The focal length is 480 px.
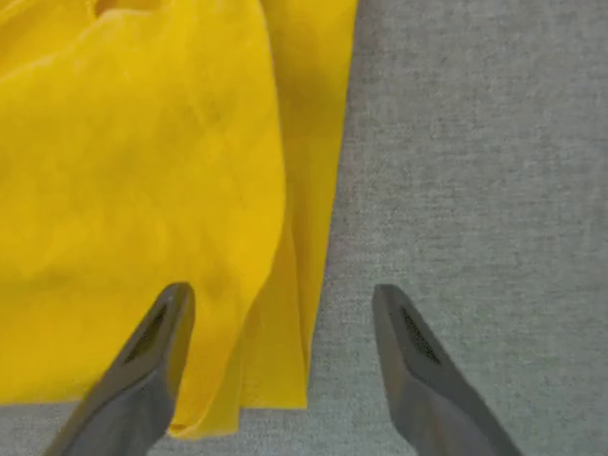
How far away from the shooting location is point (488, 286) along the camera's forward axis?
12.0 centimetres

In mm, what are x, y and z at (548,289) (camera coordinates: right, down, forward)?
(60, 15, 120)

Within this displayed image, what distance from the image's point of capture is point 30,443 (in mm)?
133

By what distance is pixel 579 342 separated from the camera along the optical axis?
0.397 feet

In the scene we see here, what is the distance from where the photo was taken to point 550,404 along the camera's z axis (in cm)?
12.4

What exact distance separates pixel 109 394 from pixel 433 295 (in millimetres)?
79

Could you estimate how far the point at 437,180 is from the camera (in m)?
0.118

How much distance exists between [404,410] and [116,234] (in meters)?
0.075

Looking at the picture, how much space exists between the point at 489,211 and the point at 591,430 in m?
0.064

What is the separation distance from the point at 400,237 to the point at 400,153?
2.0 centimetres

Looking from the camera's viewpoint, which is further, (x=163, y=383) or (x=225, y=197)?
(x=225, y=197)

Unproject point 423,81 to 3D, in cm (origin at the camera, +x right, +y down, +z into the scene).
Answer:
(2.9, -3.5, 11.7)

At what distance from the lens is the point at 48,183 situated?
109mm

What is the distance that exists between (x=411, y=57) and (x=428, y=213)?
0.038 metres

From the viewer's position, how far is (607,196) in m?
0.117

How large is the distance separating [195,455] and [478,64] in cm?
12.6

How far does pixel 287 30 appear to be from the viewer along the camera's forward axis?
0.112m

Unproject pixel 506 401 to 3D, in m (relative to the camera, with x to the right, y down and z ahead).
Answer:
(0.052, 0.045, 0.124)

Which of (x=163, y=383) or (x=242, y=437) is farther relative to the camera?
(x=242, y=437)

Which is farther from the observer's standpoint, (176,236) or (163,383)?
(176,236)

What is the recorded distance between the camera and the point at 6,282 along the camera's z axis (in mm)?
114
